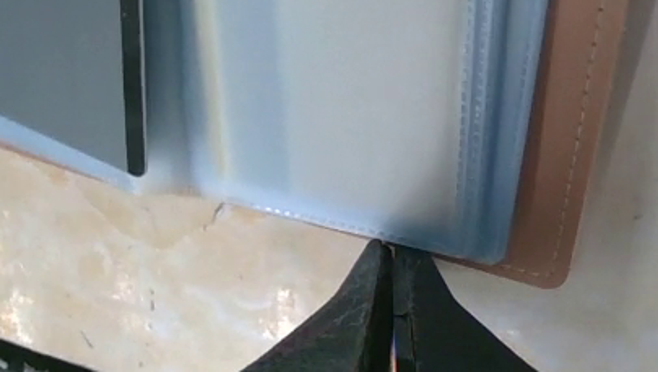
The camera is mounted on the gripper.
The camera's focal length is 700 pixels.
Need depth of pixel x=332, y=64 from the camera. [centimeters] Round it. 13 centimeters
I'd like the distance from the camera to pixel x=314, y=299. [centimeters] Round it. 17 centimeters
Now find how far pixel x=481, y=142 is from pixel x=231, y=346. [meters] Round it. 0.10 meters
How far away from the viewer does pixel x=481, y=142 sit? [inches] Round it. 5 inches
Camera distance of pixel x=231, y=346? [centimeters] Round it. 19 centimeters
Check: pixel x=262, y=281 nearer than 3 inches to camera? no
